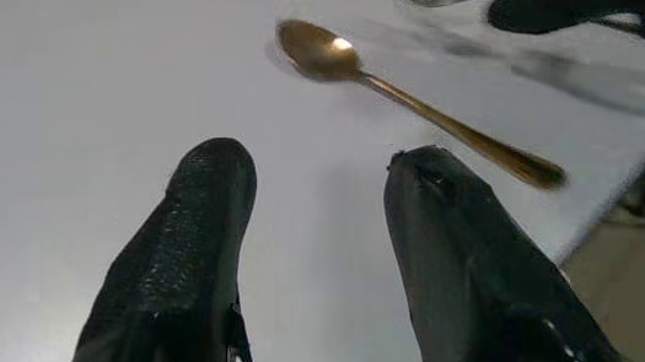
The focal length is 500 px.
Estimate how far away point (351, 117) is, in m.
0.272
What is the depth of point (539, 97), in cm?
26.6
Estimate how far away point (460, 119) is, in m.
0.261
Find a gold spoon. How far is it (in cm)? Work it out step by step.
Location: (322, 54)
Edges: (279, 34), (564, 176)
Size in the image = sqrt((564 - 279)^2 + (176 - 34)^2) = 318 px
Real size: about 17.3 cm
Distance = focal length * real size / size in the image = 500 * 17.3 / 318 = 27.2 cm
